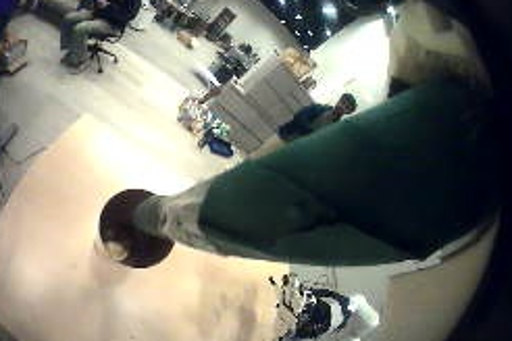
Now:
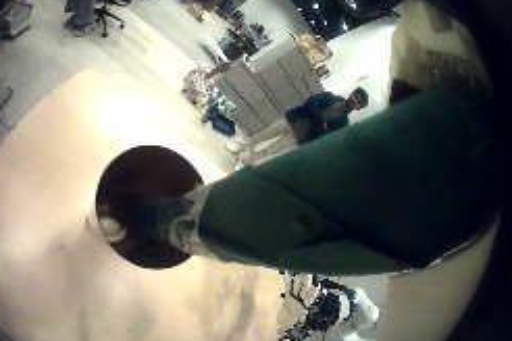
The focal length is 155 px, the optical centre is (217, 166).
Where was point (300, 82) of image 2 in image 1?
[289, 96]
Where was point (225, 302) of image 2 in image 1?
[225, 316]
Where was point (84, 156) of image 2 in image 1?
[90, 192]
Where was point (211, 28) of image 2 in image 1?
[201, 53]
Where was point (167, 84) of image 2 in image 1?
[163, 114]
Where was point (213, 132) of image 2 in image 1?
[211, 155]
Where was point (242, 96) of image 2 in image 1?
[235, 117]
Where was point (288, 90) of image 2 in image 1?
[278, 106]
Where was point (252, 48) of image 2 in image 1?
[241, 69]
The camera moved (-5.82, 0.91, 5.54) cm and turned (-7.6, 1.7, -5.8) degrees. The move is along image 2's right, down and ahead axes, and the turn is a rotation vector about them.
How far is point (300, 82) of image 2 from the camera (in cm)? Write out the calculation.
In image 1: (289, 96)
Lens distortion: too large to triangulate
Depth by eye ≈ 171.9 cm
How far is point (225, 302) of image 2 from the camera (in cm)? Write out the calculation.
In image 1: (225, 316)
Lens distortion: too large to triangulate
Depth by eye ≈ 37.0 cm
